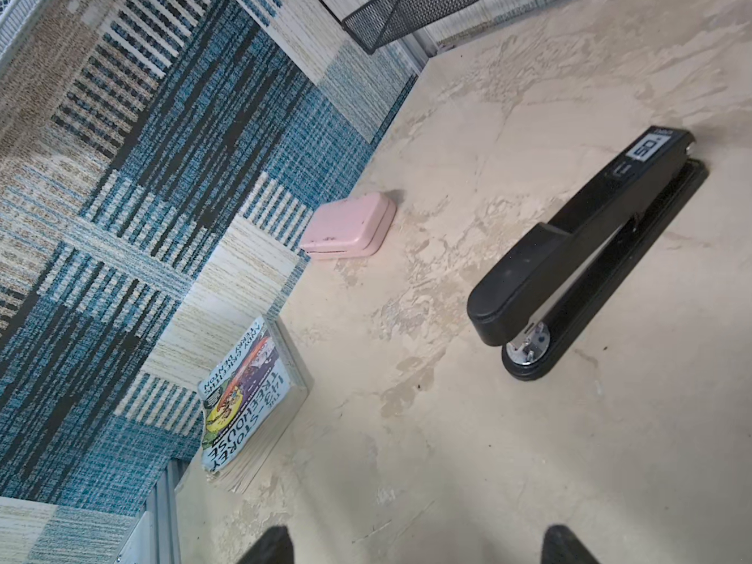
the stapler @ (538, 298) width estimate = 5.5 cm
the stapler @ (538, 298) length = 14.1 cm
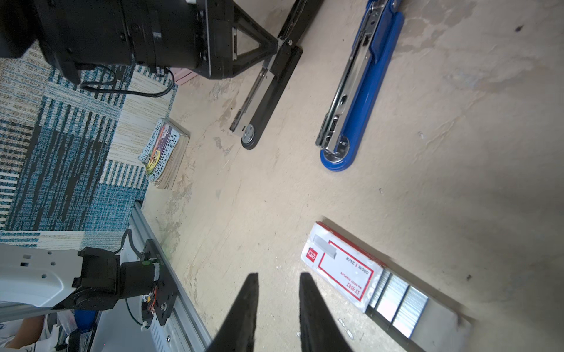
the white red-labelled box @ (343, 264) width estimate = 4.0 cm
